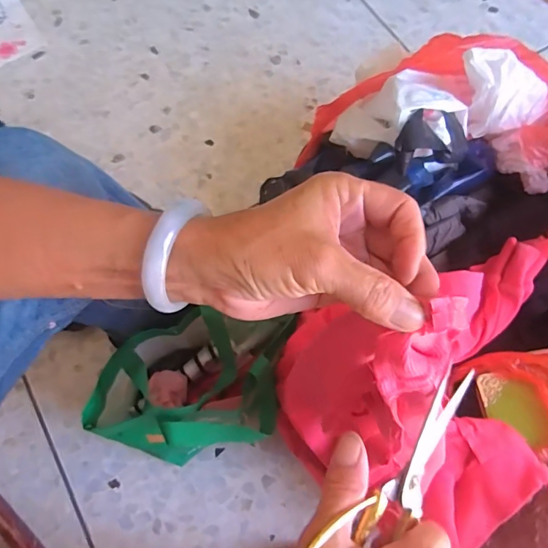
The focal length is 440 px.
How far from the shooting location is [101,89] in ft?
3.067

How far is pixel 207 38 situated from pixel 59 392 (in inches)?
29.75

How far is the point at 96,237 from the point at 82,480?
1.889ft

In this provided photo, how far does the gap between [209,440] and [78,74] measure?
32.63 inches

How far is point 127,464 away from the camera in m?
0.671

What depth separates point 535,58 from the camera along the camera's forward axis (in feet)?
1.781

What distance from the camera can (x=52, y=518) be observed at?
0.648 m

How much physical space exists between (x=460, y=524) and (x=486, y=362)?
188mm

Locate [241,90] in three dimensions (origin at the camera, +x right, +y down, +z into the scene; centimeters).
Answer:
(-6.3, -37.1, 92.2)

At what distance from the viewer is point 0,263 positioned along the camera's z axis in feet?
0.755

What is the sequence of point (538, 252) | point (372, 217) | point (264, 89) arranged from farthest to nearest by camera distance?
point (264, 89), point (538, 252), point (372, 217)

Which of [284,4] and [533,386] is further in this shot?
[284,4]

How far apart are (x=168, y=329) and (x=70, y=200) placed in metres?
0.313

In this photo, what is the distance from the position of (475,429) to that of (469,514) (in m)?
0.089

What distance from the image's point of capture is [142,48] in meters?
0.975

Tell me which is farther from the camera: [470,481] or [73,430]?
[73,430]

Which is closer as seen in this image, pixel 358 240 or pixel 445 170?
pixel 358 240

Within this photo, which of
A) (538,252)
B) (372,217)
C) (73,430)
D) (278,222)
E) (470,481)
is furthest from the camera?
(73,430)

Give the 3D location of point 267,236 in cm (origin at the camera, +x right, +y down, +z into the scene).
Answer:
(-0.3, -1.7, 20.9)

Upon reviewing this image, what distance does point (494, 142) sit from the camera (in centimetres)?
60.1

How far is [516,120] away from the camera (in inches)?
21.00

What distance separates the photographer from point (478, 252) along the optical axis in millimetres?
594

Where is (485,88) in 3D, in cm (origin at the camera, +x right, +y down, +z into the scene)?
(24.4, -21.2, 50.4)
